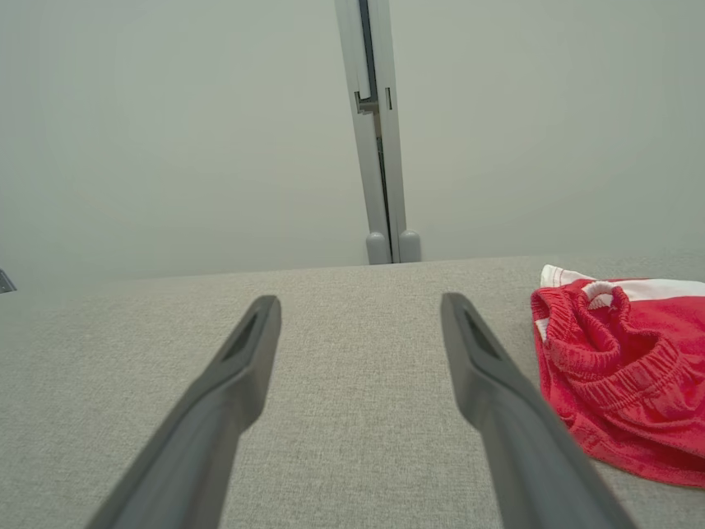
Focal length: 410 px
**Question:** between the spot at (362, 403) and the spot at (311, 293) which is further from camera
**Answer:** spot at (311, 293)

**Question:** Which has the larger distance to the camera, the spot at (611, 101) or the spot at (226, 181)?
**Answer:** spot at (226, 181)

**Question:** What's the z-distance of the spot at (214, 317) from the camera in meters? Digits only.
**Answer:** 0.404

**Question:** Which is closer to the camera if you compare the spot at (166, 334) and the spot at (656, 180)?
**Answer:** spot at (166, 334)

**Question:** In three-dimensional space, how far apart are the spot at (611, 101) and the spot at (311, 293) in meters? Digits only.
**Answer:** 0.587

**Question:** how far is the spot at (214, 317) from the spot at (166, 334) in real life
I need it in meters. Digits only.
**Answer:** 0.047

